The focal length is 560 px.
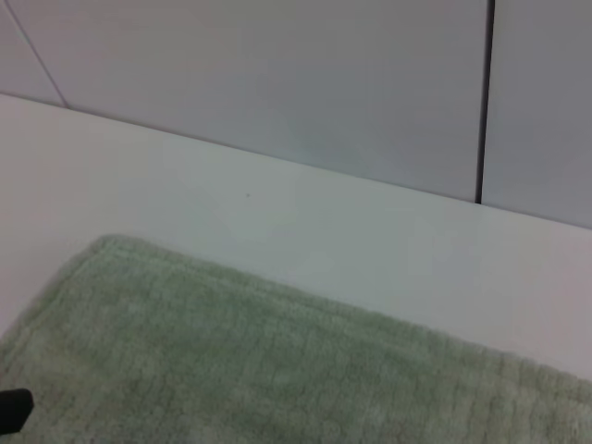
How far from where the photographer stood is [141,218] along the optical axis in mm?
399

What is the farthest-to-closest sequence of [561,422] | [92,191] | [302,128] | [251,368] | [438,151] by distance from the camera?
[92,191], [302,128], [438,151], [251,368], [561,422]

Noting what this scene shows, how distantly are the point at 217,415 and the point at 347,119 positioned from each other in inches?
7.57

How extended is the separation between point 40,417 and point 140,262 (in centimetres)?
10.4

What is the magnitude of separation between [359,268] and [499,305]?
0.081 meters

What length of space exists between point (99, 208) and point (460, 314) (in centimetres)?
26.6

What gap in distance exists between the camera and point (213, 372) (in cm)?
29.7

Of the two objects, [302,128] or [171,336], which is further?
[302,128]

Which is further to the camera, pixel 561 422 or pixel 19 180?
pixel 19 180

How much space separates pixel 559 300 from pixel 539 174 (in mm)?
70

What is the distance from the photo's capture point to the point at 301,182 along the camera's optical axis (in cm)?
39.9

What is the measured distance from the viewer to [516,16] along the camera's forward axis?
0.257 metres

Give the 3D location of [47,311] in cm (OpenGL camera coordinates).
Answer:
(-15.6, -5.4, -34.5)

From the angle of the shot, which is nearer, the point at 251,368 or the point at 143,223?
the point at 251,368

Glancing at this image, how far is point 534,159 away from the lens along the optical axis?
31.0 centimetres

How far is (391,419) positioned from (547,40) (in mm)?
189

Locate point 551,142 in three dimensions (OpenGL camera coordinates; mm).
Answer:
(131, 42, -297)

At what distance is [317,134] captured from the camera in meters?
0.381

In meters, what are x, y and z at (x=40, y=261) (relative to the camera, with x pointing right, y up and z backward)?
(-0.179, -0.026, -0.386)

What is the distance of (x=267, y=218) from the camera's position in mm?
379

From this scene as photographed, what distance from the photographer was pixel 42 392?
30.8cm

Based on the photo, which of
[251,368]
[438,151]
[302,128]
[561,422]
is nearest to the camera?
[561,422]

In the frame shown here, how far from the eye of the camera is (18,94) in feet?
1.802
